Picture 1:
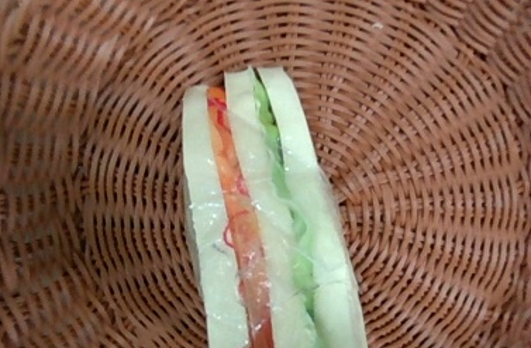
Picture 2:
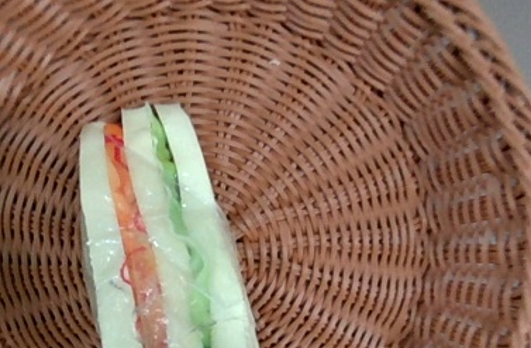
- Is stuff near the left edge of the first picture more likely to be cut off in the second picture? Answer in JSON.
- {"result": "yes"}
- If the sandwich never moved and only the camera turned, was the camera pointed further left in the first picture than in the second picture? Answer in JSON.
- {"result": "yes"}
